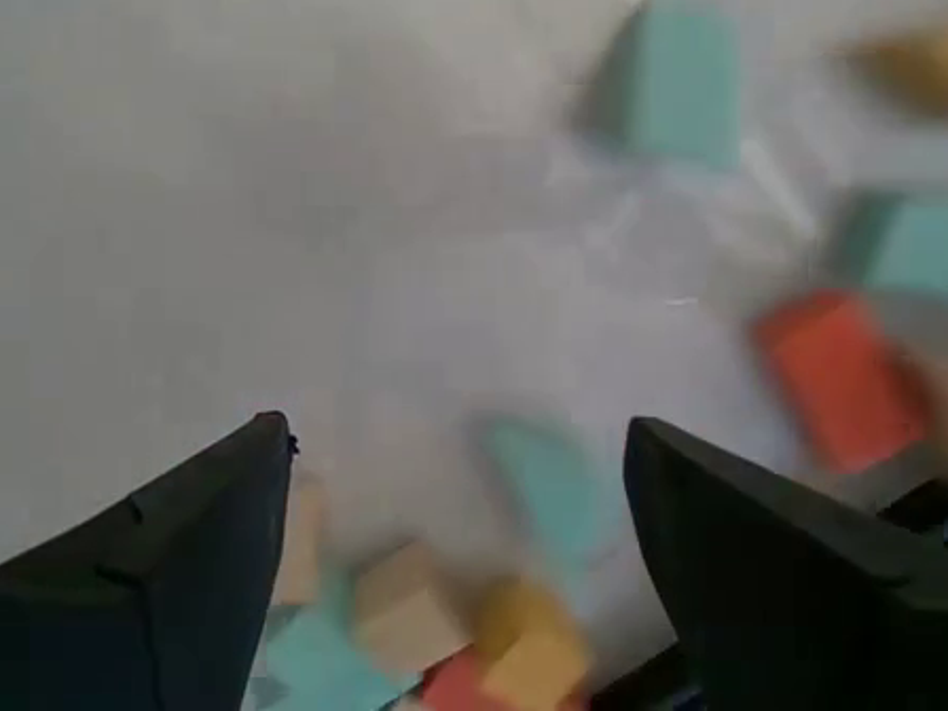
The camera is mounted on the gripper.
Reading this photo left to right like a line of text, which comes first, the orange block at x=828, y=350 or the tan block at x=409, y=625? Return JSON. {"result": "the tan block"}
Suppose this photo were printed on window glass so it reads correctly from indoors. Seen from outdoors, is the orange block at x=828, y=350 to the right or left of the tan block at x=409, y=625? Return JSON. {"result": "left"}
